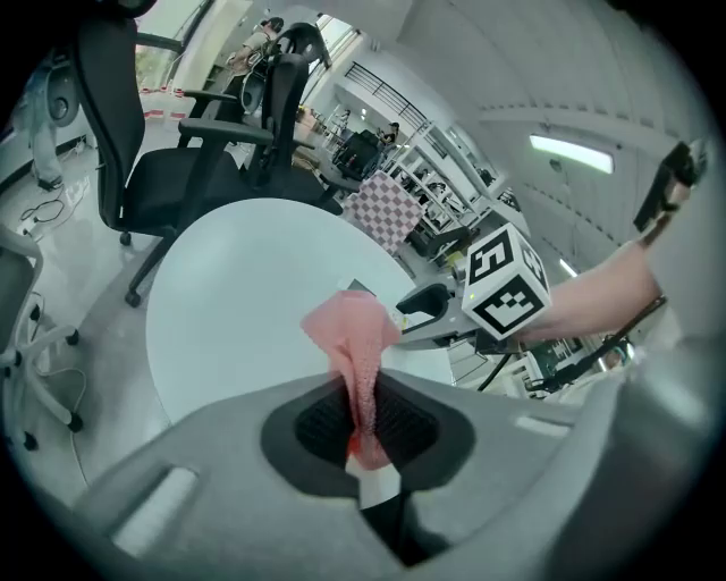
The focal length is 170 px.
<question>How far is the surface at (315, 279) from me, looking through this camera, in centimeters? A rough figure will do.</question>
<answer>23 centimeters.</answer>
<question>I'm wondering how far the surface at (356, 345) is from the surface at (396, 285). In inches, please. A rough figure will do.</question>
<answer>12 inches.</answer>
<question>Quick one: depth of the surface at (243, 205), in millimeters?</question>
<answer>218 millimeters.</answer>
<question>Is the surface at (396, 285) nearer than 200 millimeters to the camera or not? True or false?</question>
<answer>False.</answer>
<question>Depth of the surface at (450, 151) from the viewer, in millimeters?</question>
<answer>2270 millimeters.</answer>
